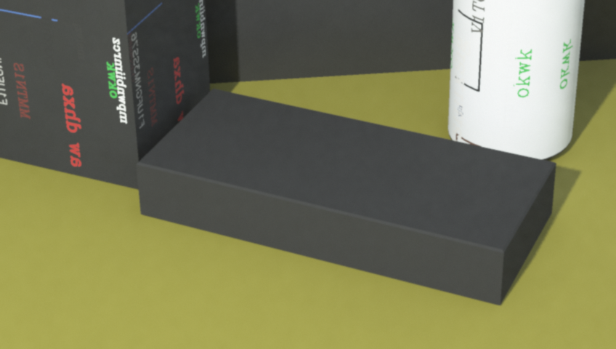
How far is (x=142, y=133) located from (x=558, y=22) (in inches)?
6.82

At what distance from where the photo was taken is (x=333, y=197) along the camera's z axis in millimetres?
575

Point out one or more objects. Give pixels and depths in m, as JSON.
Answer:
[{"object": "box", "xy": [351, 193], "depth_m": 0.577}]

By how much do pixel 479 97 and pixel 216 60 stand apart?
0.449 ft

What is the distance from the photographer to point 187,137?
2.014ft

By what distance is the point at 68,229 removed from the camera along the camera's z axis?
60.5cm

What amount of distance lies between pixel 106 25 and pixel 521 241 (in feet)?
0.591

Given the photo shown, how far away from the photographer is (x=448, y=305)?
1.836ft

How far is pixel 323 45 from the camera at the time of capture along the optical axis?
69.8 centimetres

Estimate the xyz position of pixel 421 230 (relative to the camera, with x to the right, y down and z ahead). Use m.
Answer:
(0.042, 0.021, 0.556)

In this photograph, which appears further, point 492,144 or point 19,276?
point 492,144

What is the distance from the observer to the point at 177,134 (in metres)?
0.616

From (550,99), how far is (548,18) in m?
0.038

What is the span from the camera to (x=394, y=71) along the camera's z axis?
709 millimetres

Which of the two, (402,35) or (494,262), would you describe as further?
(402,35)

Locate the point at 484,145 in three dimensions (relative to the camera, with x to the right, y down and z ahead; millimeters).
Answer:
(74, -12, 632)

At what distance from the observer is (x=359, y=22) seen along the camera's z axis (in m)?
0.694

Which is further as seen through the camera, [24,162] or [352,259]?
[24,162]
